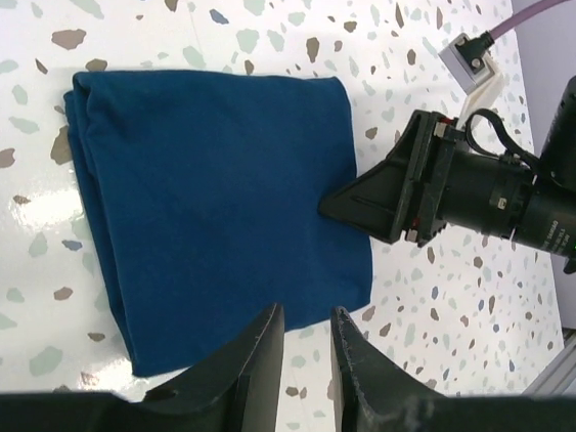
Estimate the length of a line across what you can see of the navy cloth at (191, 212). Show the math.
Physical span ≈ 18.6 cm
Opposite edges: (91, 227), (327, 192)
Span in pixels = sqrt((327 - 91)^2 + (227 - 192)^2) = 239 px
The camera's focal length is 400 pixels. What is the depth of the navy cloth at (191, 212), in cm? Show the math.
Distance = focal length * physical span / span in pixels = 400 * 18.6 / 239 = 31.1 cm
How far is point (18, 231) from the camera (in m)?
0.240
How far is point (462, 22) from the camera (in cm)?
51.3
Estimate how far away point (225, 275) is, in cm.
30.3
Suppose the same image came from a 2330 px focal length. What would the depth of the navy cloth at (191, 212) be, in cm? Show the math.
Distance = focal length * physical span / span in pixels = 2330 * 18.6 / 239 = 181.3 cm
